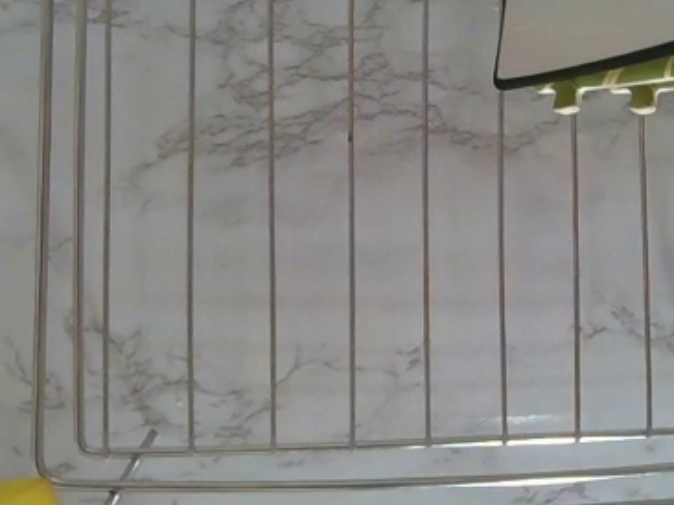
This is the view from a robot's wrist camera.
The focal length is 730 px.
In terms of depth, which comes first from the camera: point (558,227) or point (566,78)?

point (566,78)

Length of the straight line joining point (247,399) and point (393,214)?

about 3.8 inches

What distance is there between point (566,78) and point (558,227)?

about 3.2 inches

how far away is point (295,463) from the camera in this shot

about 12.0 inches

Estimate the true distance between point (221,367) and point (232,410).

about 0.7 inches

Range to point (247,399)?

about 12.0 inches

